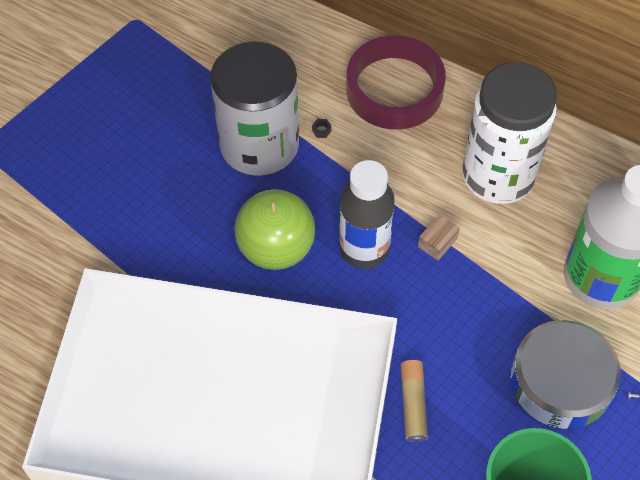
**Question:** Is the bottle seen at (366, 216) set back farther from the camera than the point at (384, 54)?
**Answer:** No

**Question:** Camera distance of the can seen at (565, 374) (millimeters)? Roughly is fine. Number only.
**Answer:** 931

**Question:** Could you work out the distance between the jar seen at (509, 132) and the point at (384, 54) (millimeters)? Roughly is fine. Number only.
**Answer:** 217

